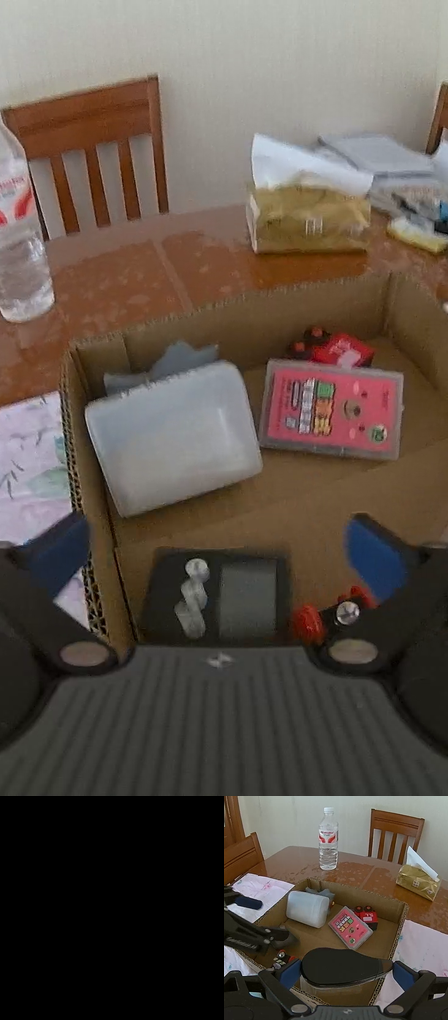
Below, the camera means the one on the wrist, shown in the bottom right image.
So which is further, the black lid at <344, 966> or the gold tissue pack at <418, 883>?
The gold tissue pack
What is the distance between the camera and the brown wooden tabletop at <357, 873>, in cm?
Approx. 54.1 centimetres
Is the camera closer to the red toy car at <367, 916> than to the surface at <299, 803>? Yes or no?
Yes
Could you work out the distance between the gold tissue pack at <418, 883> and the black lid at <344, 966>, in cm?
Approx. 40.4 centimetres
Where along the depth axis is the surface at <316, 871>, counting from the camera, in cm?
Approx. 55.6 centimetres
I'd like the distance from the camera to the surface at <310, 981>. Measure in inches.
Approx. 4.4 inches
